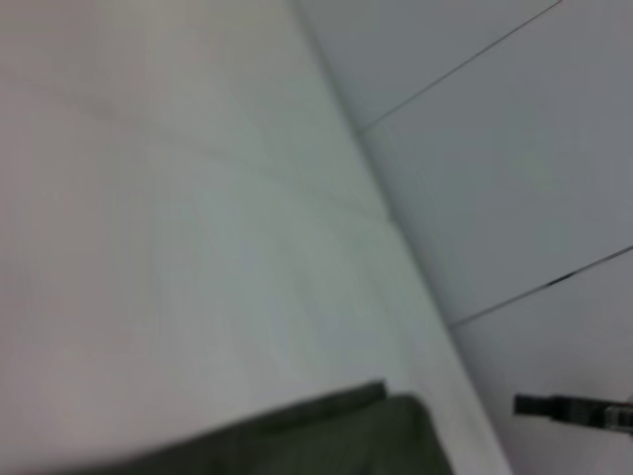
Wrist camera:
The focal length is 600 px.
Measure the spot at pixel (54, 97) to the spot at (336, 439), straight line. I need it in inches. Return JSON.
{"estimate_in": 14.3}
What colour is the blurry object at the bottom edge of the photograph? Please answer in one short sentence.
The object is a dark, greyish green.
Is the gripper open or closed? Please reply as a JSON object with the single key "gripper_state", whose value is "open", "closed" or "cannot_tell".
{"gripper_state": "cannot_tell"}
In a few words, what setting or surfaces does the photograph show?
Plain, pale surfaces with thin seams
